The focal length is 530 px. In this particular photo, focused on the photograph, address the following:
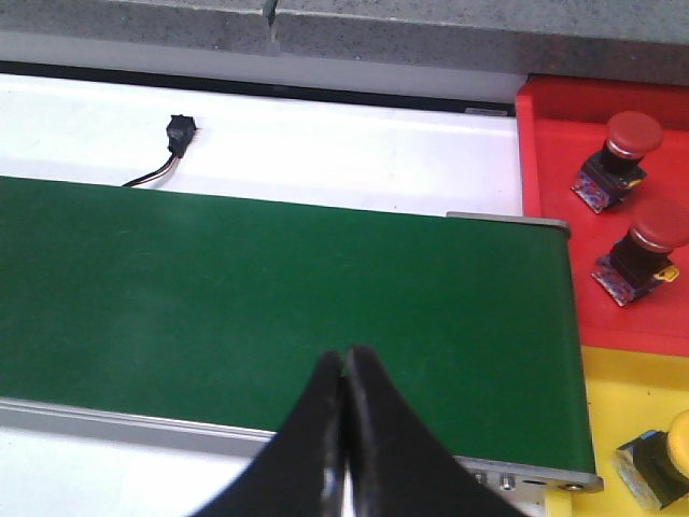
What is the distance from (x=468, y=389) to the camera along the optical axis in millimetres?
285

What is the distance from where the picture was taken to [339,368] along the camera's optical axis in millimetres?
104

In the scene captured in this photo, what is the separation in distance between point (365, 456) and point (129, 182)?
16.29 inches

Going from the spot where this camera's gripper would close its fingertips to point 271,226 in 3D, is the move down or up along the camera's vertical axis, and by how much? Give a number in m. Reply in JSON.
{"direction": "up", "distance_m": 0.045}

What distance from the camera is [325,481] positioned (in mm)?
69

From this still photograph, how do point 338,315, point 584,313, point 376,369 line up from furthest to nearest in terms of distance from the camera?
point 584,313 > point 338,315 > point 376,369

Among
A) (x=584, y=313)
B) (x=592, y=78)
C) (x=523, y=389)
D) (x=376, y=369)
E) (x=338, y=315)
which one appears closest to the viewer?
(x=376, y=369)

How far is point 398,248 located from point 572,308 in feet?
0.351

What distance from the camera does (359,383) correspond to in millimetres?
97

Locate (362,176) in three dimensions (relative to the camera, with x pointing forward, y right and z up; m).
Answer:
(0.456, 0.018, 0.060)

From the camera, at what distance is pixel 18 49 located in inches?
19.92

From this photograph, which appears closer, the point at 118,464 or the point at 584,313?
the point at 118,464

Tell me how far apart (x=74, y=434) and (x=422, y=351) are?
0.737 ft

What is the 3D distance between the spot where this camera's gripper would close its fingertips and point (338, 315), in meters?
0.193

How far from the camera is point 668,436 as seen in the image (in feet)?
0.880

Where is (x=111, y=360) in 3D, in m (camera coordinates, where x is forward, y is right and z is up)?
(0.297, -0.128, -0.063)

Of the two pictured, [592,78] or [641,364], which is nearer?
[641,364]

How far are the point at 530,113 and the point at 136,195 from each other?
322mm

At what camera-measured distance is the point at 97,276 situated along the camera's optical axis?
0.326 meters

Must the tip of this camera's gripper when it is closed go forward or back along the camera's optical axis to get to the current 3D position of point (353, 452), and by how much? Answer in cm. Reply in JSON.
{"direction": "back", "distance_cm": 2.2}

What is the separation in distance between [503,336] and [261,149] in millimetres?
275

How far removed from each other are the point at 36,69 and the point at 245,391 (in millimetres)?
427

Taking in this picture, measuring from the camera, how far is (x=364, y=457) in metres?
0.078

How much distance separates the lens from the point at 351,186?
449 millimetres

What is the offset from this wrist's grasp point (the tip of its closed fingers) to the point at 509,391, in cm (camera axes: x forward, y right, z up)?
(16.8, 8.7, -4.5)

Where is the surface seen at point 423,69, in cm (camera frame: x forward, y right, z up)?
(46.9, 7.3, 15.5)

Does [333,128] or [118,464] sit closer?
[118,464]
